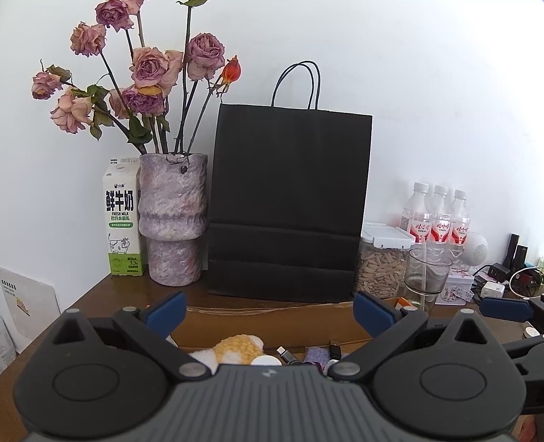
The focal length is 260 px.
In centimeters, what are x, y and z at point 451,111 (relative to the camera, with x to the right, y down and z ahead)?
(42.4, -26.2, 47.7)

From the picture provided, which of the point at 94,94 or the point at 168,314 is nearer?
the point at 168,314

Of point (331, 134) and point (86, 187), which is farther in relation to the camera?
point (86, 187)

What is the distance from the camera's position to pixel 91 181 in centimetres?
52.6

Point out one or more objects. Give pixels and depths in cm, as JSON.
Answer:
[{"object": "milk carton", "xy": [121, 218], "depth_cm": 44.6}, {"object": "black paper bag", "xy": [288, 204], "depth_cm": 42.4}]

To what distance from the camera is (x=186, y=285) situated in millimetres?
468

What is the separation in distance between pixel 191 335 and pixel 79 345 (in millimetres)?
257

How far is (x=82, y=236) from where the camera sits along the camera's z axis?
0.56m

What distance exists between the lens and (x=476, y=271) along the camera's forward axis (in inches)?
19.71

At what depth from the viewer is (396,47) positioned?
44.8cm

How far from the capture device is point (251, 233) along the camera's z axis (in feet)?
1.42

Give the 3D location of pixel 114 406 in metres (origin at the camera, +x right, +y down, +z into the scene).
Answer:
(-0.034, 0.039, 0.038)

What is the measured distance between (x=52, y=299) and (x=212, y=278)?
66.6 centimetres

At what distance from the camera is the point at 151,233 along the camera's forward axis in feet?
1.37

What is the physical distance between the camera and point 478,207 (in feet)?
1.73

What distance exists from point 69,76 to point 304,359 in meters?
0.61

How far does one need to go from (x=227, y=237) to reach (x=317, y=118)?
0.805ft

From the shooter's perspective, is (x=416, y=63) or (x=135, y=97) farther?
(x=416, y=63)
